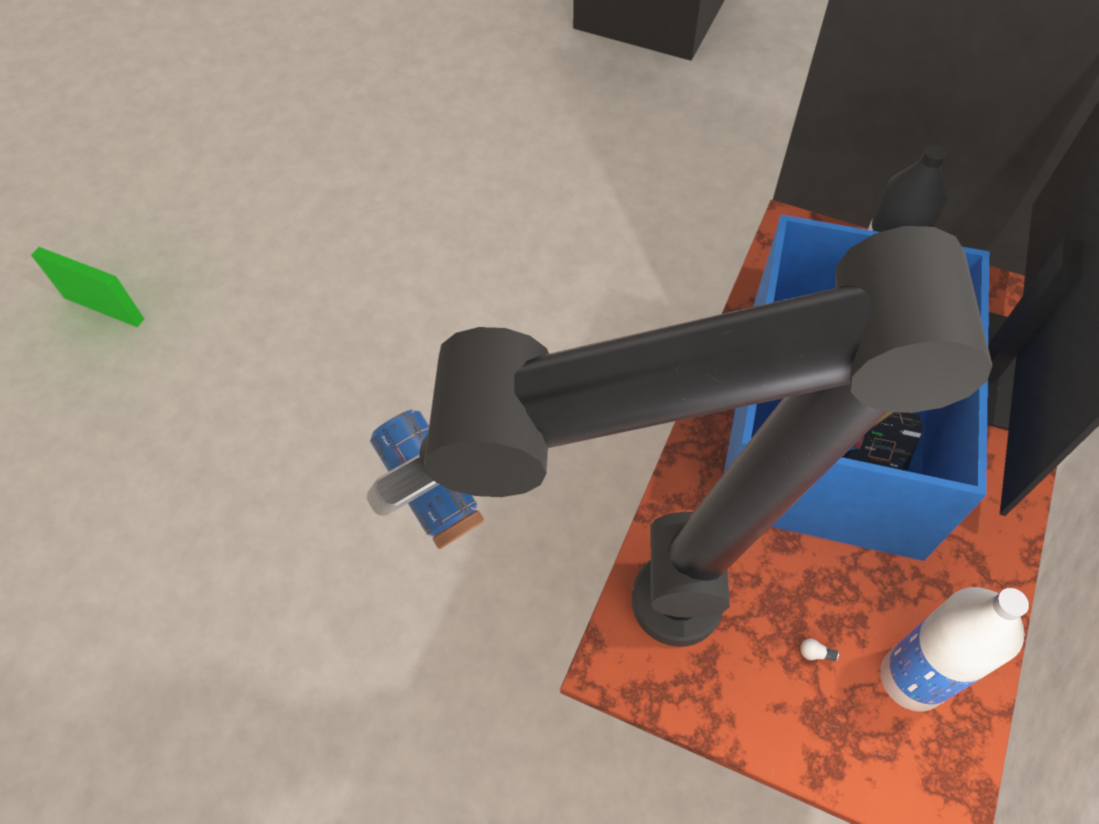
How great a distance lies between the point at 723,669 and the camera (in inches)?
47.89

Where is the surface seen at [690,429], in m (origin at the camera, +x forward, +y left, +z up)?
(1.407, -0.220, -0.028)

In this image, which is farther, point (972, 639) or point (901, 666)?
point (901, 666)

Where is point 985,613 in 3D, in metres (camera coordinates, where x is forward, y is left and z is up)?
(0.964, -0.468, -0.217)

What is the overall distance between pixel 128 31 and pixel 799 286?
9.841 feet

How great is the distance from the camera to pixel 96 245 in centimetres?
281.9

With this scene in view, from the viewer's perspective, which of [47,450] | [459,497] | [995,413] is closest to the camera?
[459,497]

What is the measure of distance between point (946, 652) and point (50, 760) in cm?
195.1

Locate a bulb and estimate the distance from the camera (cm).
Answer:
(818, 651), 120.2 cm

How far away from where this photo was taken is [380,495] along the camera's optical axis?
837 millimetres

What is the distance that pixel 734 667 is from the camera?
47.94 inches

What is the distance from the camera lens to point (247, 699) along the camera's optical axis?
2102mm

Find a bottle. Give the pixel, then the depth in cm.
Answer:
(954, 647), 99.9 cm

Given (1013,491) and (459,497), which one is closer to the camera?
(459,497)

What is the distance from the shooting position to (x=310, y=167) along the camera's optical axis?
2982 millimetres

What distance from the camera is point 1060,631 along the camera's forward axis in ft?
5.763

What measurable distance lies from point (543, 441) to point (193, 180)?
2.654 meters

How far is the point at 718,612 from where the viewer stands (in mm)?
1130

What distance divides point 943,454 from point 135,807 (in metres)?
1.828
